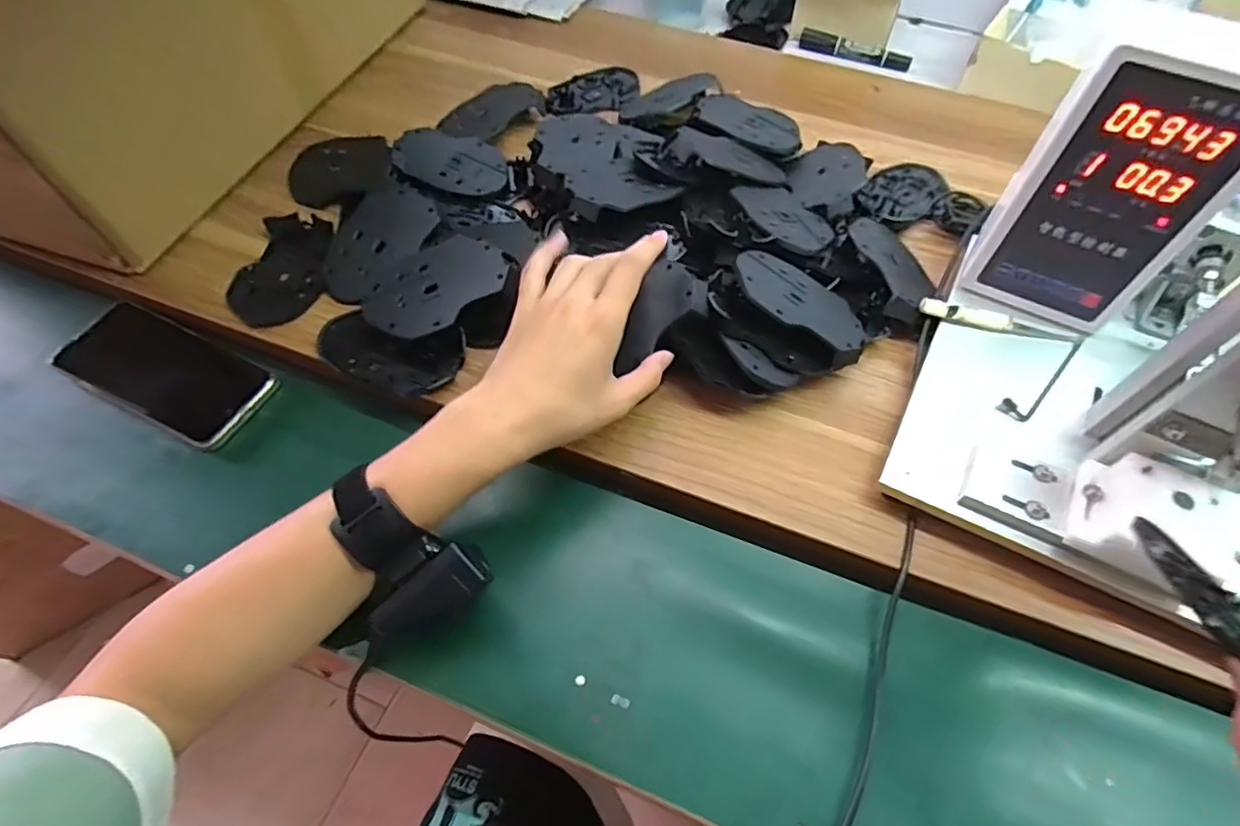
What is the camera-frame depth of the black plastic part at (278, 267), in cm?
49.7
